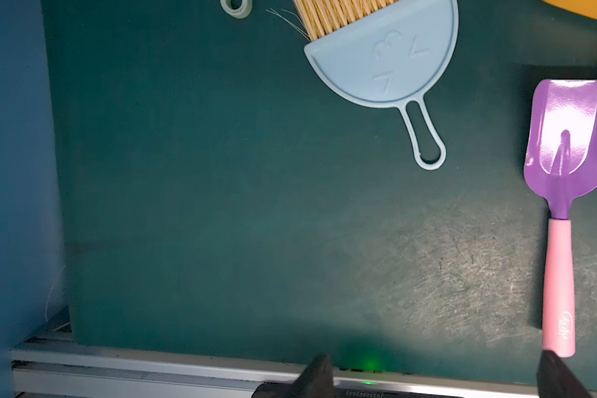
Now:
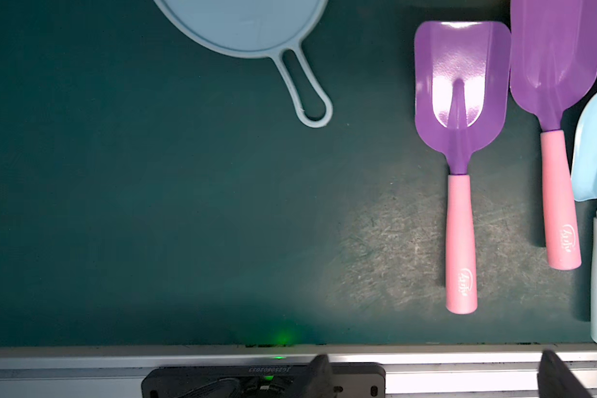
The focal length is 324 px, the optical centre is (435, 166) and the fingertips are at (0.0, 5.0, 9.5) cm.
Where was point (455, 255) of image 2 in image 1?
[555, 298]
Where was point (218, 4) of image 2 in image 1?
[359, 63]
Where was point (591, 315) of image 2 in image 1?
out of view
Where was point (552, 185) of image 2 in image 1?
out of view
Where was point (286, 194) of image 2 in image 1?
[396, 229]
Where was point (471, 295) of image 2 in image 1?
[571, 339]
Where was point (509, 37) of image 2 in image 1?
out of view
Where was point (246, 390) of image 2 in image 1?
out of view
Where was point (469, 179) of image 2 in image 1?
[570, 224]
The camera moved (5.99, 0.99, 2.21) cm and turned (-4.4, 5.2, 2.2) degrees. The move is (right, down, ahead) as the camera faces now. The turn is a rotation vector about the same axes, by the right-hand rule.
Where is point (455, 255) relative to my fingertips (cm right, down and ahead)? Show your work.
Match in image 1: (555, 298)
Lens distortion: small
With the camera's turn undone = (555, 298) rotated by (4.4, -5.2, -2.2) degrees = (524, 263)
Shift in x = 524 - 455 = 69 px
Pixels from centre = 524 - 435 = 89 px
Depth = (focal length * move right - pixels from centre * move ahead) / shift = (324 * 5.99 - 89 * 2.21) / 69 = (1940.76 - 196.69) / 69 = 1744.07 / 69 = 25.3 cm
Right of the camera: about 1.5 cm
Down from the camera: about 6.5 cm
From the fingertips = (right, down, depth) - fingertips = (1.5, 6.5, 25.3) - (0.0, 5.0, 9.5) = (1.5, 1.5, 15.8) cm
Between the fingers? no
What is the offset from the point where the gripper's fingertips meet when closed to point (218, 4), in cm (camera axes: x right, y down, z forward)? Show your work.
Match in image 1: (359, 63)
Lens distortion: small
With the camera's turn undone = (359, 63) rotated by (4.4, -5.2, -2.2) degrees = (320, 35)
Shift in x = 320 - 218 = 102 px
Pixels from centre = 320 - 435 = -115 px
Depth = (focal length * move right - pixels from centre * move ahead) / shift = (324 * 5.99 - (-115) * 2.21) / 102 = (1940.76 - (-254.15)) / 102 = 2194.91 / 102 = 21.5 cm
Right of the camera: about -14.4 cm
Down from the camera: about -10.1 cm
From the fingertips = (right, down, depth) - fingertips = (-14.4, -10.1, 21.5) - (0.0, 5.0, 9.5) = (-14.4, -15.1, 12.0) cm
Between the fingers? no
